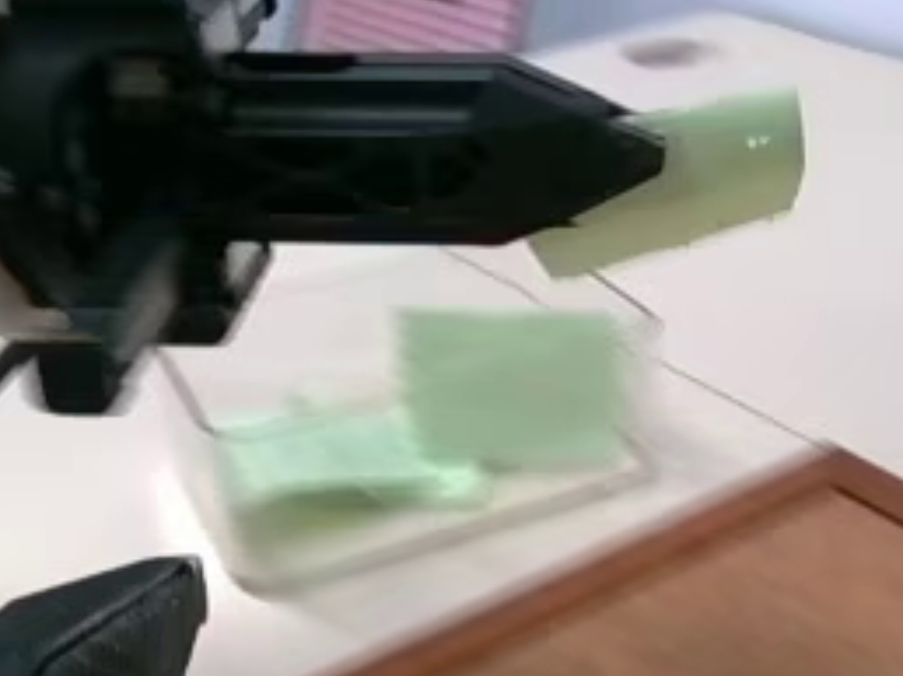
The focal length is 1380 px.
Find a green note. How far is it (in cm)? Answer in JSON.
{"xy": [505, 387], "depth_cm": 43.5}
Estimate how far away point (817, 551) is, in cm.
38.5
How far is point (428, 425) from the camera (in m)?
0.438
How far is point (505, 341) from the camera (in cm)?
42.7
